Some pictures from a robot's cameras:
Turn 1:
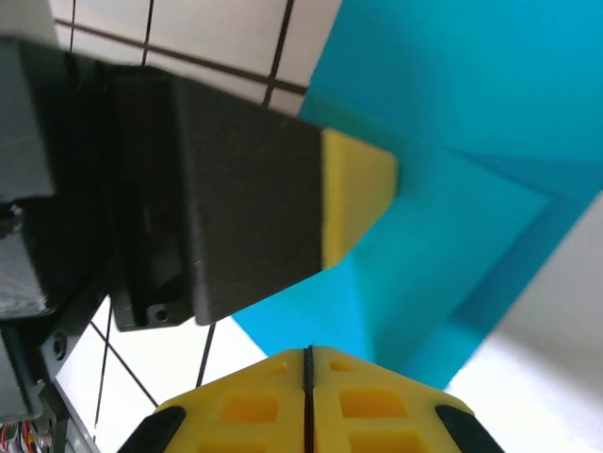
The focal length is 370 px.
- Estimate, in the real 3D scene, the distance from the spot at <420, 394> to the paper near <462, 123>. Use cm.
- Just about 7.7 centimetres.
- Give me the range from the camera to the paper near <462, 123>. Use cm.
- 10.7 centimetres.
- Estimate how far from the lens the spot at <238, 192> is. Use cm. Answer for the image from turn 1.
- Roughly 8.4 centimetres.
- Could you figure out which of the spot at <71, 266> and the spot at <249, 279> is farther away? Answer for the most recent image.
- The spot at <249, 279> is more distant.
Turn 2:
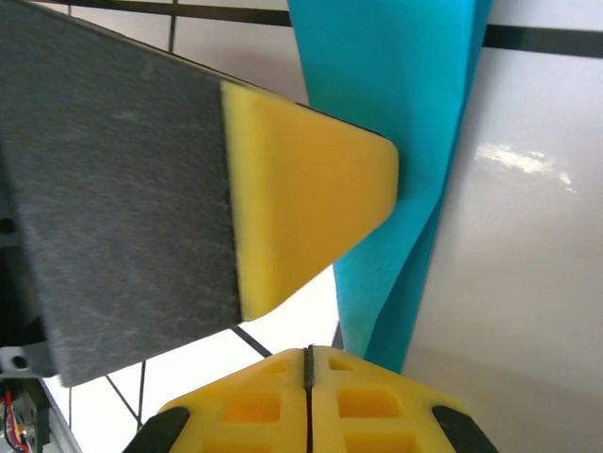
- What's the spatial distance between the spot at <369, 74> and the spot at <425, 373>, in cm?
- About 7.1 centimetres apart.
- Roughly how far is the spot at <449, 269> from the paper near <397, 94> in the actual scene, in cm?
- It comes to 4.0 centimetres.
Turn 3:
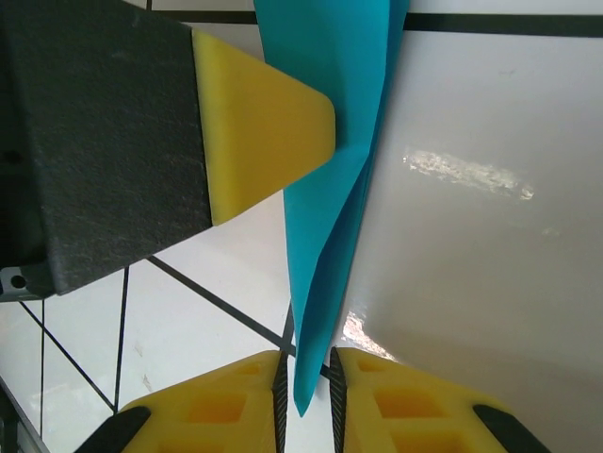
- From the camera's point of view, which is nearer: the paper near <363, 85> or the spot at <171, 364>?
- The paper near <363, 85> is nearer.
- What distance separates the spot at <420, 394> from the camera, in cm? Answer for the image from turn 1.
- 6.6 centimetres.
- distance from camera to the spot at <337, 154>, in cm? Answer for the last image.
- That's 10.2 centimetres.
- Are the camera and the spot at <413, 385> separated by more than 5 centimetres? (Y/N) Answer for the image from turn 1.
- Y.
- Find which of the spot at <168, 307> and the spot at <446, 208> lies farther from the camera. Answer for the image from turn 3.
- The spot at <168, 307> is the farther one.
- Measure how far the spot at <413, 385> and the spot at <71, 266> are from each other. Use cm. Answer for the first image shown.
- ~6.9 centimetres
